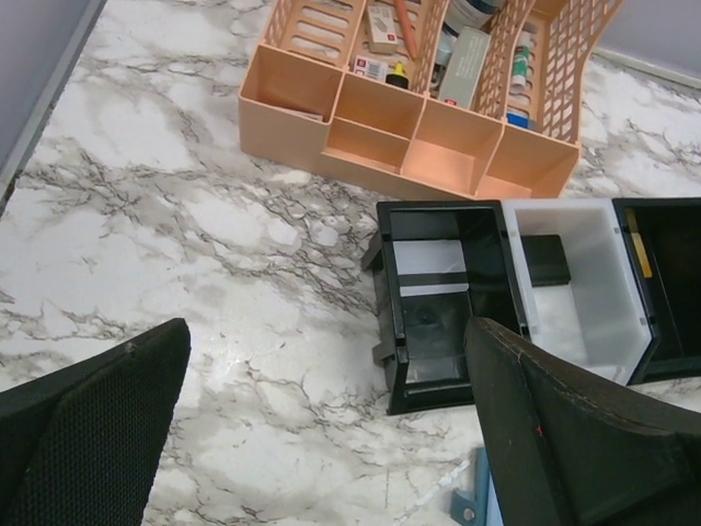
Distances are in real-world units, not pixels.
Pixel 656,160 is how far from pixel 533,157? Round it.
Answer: Roughly 0.23 meters.
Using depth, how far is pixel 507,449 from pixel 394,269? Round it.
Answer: Roughly 0.29 meters.
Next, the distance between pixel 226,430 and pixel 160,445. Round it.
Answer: Roughly 0.30 meters.
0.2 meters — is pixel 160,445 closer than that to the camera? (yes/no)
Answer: Yes.
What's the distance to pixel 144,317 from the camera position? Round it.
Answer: Roughly 0.42 meters.
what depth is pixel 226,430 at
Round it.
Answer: Roughly 0.41 meters.
